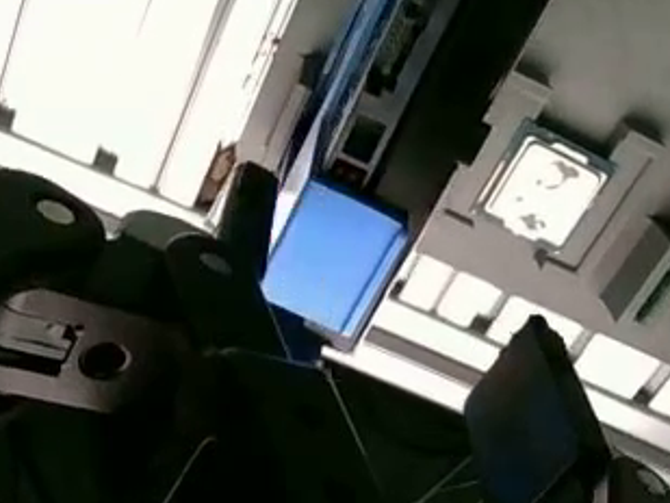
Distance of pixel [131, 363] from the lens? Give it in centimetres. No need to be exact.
About 10 cm.

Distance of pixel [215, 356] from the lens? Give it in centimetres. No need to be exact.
About 9 cm.

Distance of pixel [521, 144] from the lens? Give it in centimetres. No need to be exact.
About 30 cm.

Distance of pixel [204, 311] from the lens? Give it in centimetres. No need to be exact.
About 10 cm.

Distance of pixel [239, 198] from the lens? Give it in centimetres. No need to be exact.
About 14 cm.

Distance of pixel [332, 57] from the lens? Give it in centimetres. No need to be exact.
About 27 cm.

